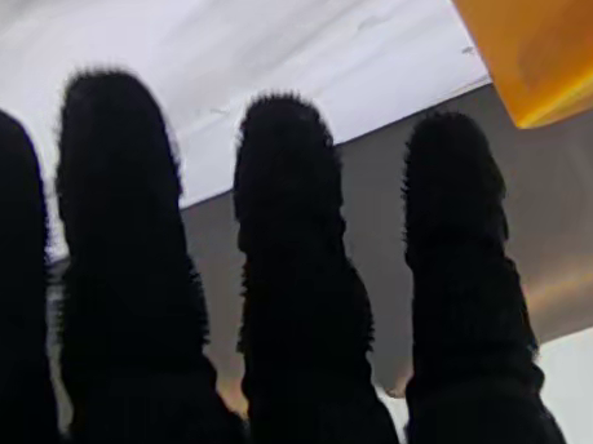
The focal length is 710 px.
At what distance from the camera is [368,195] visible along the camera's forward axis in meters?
0.509

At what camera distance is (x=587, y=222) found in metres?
0.479

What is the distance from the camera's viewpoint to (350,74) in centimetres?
34.7

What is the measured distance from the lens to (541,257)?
0.479m

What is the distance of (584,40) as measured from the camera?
136 millimetres

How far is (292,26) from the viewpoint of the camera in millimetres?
258

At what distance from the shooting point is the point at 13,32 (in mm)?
190

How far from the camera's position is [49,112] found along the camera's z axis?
254mm

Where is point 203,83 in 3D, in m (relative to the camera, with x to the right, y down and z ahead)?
(-0.037, -0.056, 0.282)

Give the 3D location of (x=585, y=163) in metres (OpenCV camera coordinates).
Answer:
(0.201, -0.041, 0.485)

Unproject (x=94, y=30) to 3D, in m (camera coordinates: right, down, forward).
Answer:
(-0.059, -0.057, 0.205)

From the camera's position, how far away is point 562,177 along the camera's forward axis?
0.486 m
